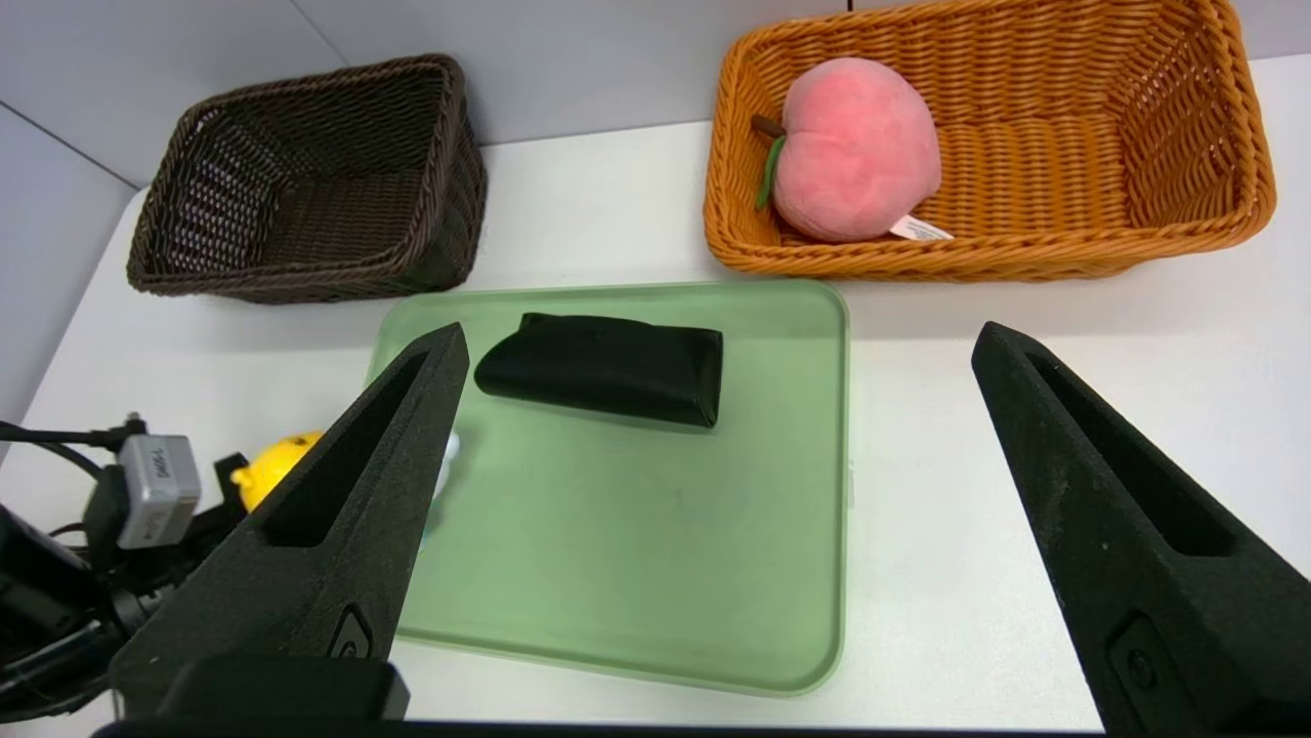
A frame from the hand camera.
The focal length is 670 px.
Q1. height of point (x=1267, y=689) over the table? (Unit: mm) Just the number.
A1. 346

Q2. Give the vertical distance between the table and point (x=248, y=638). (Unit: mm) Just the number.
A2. 374

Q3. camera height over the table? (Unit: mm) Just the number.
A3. 428

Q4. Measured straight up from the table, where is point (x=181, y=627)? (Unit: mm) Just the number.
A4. 376

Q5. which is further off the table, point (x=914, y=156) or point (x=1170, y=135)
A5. point (x=914, y=156)

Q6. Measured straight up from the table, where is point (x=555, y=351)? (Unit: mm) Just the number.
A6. 40

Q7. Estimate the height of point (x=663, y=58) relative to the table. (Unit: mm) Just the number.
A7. 70

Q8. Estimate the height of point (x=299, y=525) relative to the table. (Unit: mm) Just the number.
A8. 362

